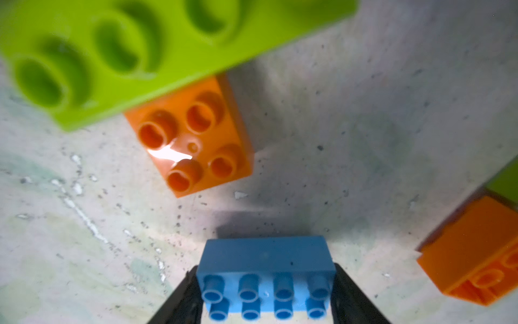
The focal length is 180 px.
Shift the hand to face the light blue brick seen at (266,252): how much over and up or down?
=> right: 2 mm / up: 13 mm
